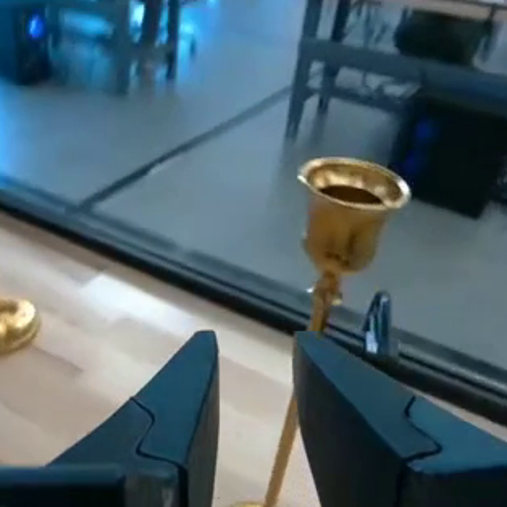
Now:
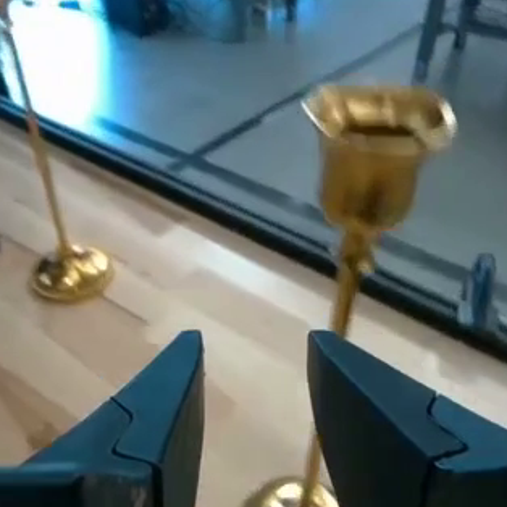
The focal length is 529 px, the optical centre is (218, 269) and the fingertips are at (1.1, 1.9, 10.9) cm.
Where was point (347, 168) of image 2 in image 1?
[330, 221]
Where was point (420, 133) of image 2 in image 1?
[387, 195]
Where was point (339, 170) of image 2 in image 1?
[322, 222]
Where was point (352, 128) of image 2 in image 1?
[329, 189]
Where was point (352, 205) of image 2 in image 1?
[334, 251]
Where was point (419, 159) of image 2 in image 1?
[384, 215]
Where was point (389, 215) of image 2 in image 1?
[359, 259]
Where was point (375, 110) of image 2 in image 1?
[347, 177]
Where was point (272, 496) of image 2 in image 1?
out of view
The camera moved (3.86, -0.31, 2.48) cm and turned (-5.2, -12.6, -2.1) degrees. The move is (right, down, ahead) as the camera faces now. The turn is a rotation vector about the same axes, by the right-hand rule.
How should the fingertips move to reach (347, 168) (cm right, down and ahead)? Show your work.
Same point in image 1: (330, 221)
Lens distortion: small
Corrected for the turn = (330, 221) rotated by (5.2, 12.6, 2.1) degrees = (465, 173)
Shift in x = 465 - 347 = 118 px
Pixels from centre = 465 - 218 = 247 px
Depth = (focal length · move right - pixels from centre · move ahead) / shift = (529 · 3.86 - 247 · 2.48) / 118 = (2041.94 - 612.56) / 118 = 1429.38 / 118 = 12.1 cm
Right of the camera = (x - centre x) · depth / focal length = (347 - 218) · 12.1 / 529 = 3.0 cm
Down from the camera = (y - centre y) · depth / focal length = (168 - 269) · 12.1 / 529 = -2.3 cm
From the fingertips = (right, down, depth) - fingertips = (3.0, -2.3, 12.1) - (1.1, 1.9, 10.9) = (1.9, -4.2, 1.2) cm
Between the fingers? no
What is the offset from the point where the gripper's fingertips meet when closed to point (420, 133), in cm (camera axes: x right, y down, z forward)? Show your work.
Same point in image 1: (387, 195)
Lens distortion: small
Corrected for the turn = (387, 195) rotated by (5.2, 12.6, 2.1) degrees = (536, 144)
Shift in x = 536 - 420 = 116 px
Pixels from centre = 536 - 218 = 318 px
Depth = (focal length · move right - pixels from centre · move ahead) / shift = (529 · 3.86 - 318 · 2.48) / 116 = (2041.94 - 788.64) / 116 = 1253.3 / 116 = 10.8 cm
Right of the camera = (x - centre x) · depth / focal length = (420 - 218) · 10.8 / 529 = 4.1 cm
Down from the camera = (y - centre y) · depth / focal length = (133 - 269) · 10.8 / 529 = -2.8 cm
From the fingertips = (right, down, depth) - fingertips = (4.1, -2.8, 10.8) - (1.1, 1.9, 10.9) = (3.0, -4.7, -0.1) cm
Between the fingers? no
